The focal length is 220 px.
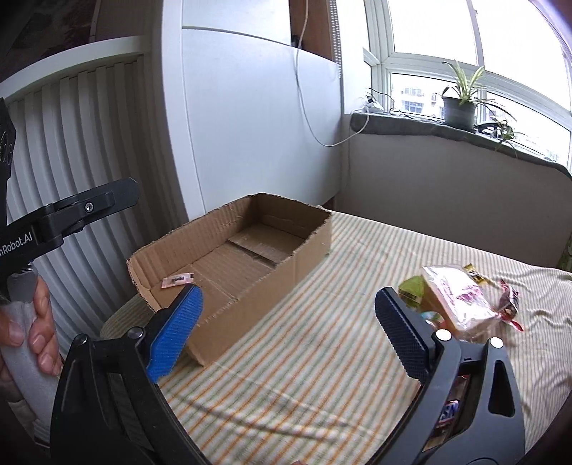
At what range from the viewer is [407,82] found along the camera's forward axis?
1063mm

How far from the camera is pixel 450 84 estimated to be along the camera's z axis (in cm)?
87.9

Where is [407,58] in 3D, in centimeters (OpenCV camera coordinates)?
(77.3, -107.8, 94.7)

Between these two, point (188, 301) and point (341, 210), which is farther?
point (341, 210)

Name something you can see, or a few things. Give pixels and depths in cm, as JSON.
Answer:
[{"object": "striped cloth", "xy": [321, 357], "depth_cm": 18.6}]

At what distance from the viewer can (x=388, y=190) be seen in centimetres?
75.1

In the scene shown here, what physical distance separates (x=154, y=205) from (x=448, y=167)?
2.790 ft

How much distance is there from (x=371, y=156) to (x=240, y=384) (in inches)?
30.80

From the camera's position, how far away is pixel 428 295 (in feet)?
0.654

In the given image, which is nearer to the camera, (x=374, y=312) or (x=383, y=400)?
(x=383, y=400)

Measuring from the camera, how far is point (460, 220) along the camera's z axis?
60.8 centimetres

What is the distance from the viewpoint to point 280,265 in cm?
22.1

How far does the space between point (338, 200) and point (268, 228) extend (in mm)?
582

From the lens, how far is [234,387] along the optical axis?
159 mm

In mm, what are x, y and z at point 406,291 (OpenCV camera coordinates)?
(141, 77, 223)

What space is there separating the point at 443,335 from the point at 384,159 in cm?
76.5

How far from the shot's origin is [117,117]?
27.9cm

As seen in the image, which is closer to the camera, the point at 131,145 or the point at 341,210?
the point at 131,145
